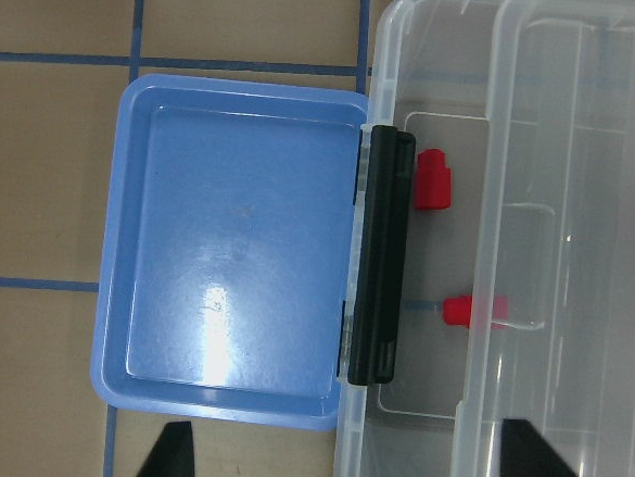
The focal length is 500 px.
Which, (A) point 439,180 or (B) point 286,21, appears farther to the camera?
(B) point 286,21

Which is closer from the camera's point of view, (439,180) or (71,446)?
(439,180)

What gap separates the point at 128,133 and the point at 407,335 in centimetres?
34.7

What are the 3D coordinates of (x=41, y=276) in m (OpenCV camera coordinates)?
(-0.289, 0.040, 0.522)

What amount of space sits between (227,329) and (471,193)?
0.286 meters

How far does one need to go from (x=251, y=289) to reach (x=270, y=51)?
0.819 feet

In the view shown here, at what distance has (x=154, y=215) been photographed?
52.1 centimetres

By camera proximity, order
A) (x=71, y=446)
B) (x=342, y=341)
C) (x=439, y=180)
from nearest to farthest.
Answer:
1. (x=342, y=341)
2. (x=439, y=180)
3. (x=71, y=446)

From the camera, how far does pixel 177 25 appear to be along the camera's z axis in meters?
0.530

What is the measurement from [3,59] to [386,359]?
506 millimetres

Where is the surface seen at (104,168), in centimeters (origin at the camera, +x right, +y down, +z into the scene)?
(-22.3, -7.3, 52.5)

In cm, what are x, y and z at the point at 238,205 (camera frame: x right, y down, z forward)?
(-8.2, -3.4, 52.0)

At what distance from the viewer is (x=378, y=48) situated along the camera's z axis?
0.366m

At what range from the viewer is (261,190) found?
52.0 cm

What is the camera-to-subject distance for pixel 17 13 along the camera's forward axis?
0.533 m

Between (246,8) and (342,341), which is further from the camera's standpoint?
(246,8)

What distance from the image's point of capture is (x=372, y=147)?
0.352m

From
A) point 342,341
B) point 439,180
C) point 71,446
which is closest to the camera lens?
point 342,341

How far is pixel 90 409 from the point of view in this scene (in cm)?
51.7

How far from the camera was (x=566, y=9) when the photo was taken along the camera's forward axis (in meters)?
0.356

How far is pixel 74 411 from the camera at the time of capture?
517mm

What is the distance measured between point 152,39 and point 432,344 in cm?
43.2

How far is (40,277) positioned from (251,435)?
274mm
